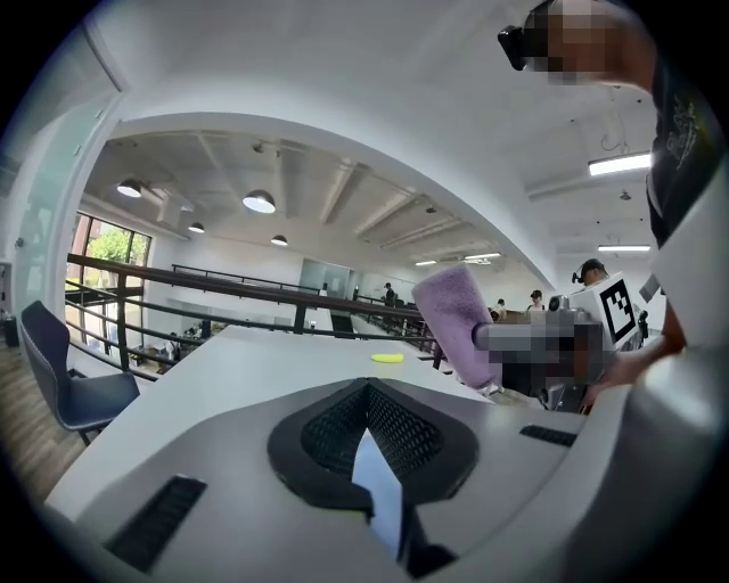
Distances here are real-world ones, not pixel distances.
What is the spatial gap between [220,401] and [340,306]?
0.877m

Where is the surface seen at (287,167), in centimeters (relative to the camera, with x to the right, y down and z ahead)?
(-183.0, -305.9, 338.8)

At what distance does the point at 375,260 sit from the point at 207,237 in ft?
21.388

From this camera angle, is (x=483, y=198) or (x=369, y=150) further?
(x=483, y=198)

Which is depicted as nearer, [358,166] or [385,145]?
[385,145]

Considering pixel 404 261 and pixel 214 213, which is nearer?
pixel 214 213

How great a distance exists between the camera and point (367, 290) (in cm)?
695.7

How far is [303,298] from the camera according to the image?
3.409 feet

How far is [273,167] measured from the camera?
325.1 cm

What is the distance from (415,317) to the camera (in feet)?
4.532

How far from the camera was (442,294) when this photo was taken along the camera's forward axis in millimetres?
165

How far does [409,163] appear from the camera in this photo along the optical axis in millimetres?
1259

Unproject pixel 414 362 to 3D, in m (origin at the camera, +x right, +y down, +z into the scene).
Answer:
(0.258, 0.350, 0.833)

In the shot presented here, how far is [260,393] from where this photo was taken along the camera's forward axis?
0.372m

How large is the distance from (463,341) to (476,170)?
8.533 ft

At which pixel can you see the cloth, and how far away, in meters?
(458, 325), 0.157 meters

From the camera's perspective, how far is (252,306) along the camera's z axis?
544.1 cm

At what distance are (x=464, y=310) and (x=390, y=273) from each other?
23.980ft
